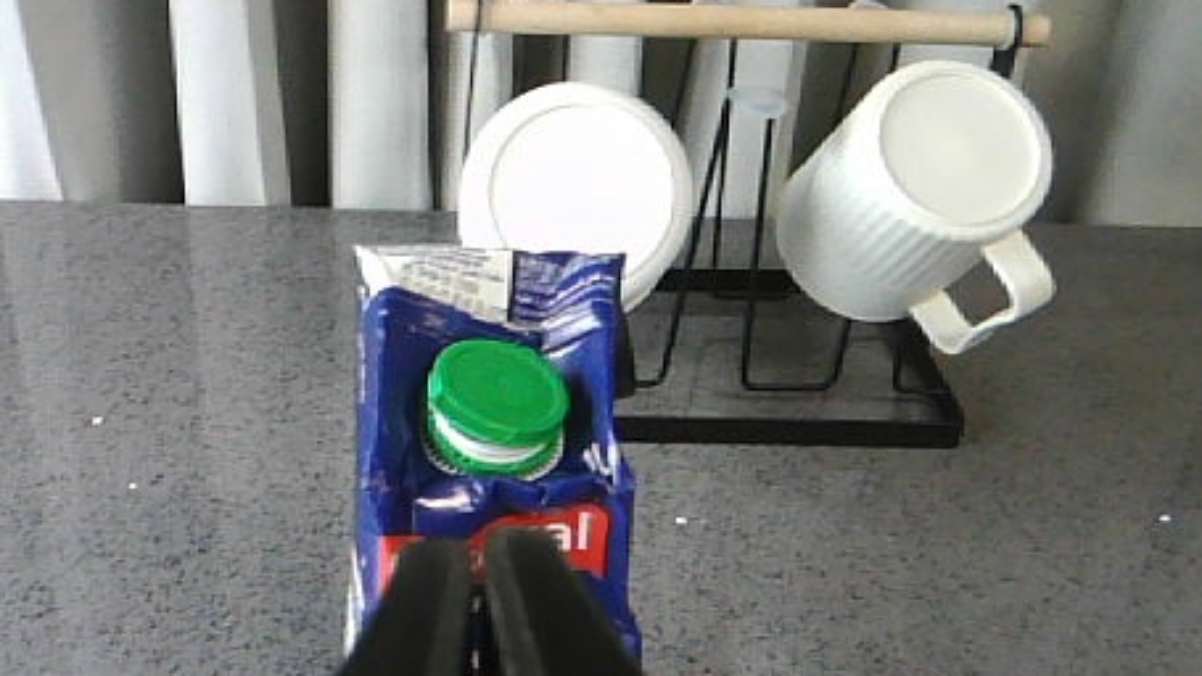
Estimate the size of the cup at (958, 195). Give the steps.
True size ≈ 11.2 cm
Edge pixels: (849, 316), (1035, 110)
Size in pixels = sqrt((1035 - 849)^2 + (316 - 110)^2) = 278 px
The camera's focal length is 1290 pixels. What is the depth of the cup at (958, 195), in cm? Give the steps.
Distance from the camera = focal length * true size / size in pixels = 1290 * 11.2 / 278 = 52.0 cm
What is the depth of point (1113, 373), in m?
0.630
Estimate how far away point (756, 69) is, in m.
0.672
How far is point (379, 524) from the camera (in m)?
0.261
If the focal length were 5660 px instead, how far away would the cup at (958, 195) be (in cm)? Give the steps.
Distance from the camera = focal length * true size / size in pixels = 5660 * 11.2 / 278 = 228.0 cm
